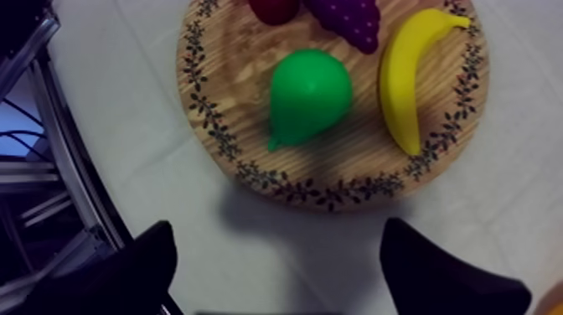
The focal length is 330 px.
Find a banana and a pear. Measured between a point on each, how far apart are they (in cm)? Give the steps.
Banana: at (411, 76), depth ≈ 24.4 cm
Pear: at (308, 93), depth ≈ 23.4 cm
Offset in the image plane ≈ 8.6 cm
Depth offset = 24.4 - 23.4 = 1.0 cm
Straight-line distance = √(offset in the image plane² + depth offset²) = √(8.6² + 1.0²) = 8.7 cm
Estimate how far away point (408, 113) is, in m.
0.24
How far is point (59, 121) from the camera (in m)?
0.34
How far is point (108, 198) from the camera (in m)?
0.32
